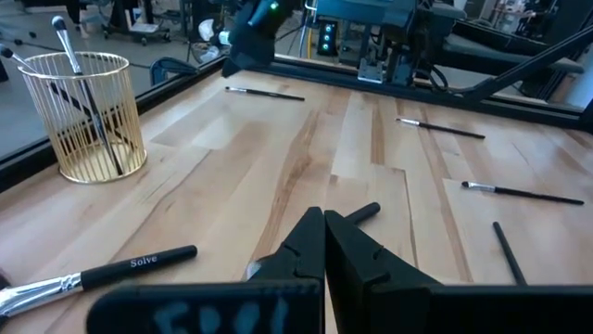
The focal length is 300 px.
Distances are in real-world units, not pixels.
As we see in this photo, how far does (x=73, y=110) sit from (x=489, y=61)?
3.057ft

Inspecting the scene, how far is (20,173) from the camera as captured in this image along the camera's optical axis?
0.269 metres

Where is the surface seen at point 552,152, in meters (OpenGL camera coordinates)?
(0.395, 0.027, -0.462)

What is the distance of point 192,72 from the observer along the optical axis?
1.691 feet

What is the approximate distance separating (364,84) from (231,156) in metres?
0.360

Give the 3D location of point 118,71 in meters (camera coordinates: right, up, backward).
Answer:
(-0.157, 0.085, -0.258)

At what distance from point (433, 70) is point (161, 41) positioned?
3883 millimetres

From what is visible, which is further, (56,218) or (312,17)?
(312,17)

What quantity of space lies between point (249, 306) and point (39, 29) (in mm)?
4594

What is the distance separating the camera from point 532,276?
0.809 ft

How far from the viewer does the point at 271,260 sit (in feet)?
0.223

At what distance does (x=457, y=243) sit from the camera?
0.883ft

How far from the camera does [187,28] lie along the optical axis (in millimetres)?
3574

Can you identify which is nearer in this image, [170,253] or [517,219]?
[170,253]

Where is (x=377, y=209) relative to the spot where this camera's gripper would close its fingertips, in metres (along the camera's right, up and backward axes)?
(0.065, -0.019, -0.177)

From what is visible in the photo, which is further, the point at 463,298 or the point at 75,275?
the point at 75,275

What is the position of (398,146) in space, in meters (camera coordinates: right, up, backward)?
(0.138, 0.033, -0.416)

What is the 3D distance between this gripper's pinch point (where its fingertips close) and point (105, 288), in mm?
171

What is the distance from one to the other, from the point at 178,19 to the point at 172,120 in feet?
13.229

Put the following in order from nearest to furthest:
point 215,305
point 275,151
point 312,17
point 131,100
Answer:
point 215,305
point 131,100
point 275,151
point 312,17

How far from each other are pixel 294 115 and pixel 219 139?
0.137 meters

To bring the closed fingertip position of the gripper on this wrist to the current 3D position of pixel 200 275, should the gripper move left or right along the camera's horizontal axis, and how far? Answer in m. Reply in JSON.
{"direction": "left", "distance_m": 0.080}

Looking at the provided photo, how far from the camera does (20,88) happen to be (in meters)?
2.305

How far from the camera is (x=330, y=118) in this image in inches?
18.46

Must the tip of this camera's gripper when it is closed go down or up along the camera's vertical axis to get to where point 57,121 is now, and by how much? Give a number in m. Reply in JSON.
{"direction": "up", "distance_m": 0.060}

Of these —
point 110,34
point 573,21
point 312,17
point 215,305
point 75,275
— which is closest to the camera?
point 215,305

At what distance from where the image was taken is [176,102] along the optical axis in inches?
17.90
